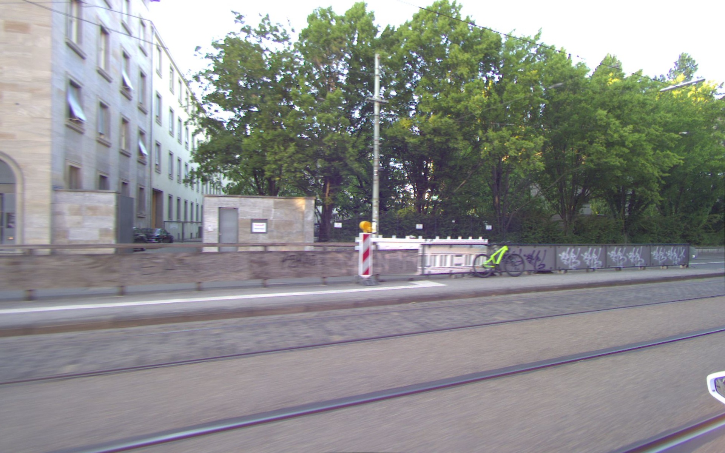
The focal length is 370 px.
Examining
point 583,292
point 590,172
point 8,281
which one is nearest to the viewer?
point 8,281

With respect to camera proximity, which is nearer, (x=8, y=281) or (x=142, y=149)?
(x=8, y=281)

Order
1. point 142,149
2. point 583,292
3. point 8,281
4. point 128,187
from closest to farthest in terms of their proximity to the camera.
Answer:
point 8,281 < point 583,292 < point 128,187 < point 142,149

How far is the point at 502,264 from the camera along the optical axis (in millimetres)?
11364

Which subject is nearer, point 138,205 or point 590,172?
point 590,172

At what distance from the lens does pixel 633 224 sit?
99.8ft

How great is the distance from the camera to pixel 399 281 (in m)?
9.20

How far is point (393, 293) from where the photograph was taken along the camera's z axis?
25.3 ft

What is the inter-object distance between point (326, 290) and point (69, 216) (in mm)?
16727

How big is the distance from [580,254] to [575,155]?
1365cm

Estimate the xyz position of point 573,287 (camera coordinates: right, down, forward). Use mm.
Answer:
(5118, 1385, 9120)

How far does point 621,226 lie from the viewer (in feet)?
96.0

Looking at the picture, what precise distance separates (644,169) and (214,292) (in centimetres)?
2590

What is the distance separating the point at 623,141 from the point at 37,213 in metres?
31.2

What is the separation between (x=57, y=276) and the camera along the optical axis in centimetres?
701

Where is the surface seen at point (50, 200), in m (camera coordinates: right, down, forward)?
(-14.84, -1.31, 17.55)

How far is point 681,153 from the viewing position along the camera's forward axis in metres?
26.2

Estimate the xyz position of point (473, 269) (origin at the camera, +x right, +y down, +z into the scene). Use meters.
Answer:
(3.19, 1.14, 10.93)

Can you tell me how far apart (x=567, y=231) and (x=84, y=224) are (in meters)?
29.8

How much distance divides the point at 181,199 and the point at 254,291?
39.6 meters

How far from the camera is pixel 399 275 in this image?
10.2 metres

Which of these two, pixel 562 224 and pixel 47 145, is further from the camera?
pixel 562 224

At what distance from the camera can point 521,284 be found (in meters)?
9.21
